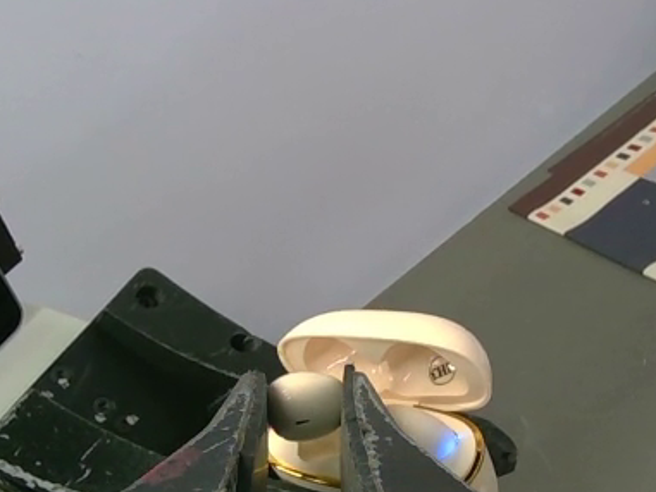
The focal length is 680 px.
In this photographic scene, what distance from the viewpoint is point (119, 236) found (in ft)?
1.988

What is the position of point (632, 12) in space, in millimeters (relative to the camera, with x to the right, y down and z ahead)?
(335, -256, 757)

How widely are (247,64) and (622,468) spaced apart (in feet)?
1.436

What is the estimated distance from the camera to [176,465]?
0.091 meters

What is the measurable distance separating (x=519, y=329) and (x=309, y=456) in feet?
1.373

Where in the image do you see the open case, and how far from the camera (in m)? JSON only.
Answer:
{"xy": [396, 360], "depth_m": 0.152}

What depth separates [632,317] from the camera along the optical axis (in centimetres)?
49.3

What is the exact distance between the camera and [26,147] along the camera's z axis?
21.77 inches

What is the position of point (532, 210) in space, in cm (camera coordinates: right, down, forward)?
(19.6, -3.3, 64.9)

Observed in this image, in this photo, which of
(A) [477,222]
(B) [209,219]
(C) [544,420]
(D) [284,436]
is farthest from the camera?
(A) [477,222]

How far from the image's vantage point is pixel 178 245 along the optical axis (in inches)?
24.82

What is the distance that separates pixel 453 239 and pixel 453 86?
0.155 m

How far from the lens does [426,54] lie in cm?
67.2

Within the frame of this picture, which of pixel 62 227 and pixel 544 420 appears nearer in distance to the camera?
pixel 544 420

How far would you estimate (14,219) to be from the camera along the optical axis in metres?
0.566

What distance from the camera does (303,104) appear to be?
2.090ft

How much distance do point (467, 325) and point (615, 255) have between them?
0.434ft

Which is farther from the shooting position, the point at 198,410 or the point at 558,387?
the point at 558,387
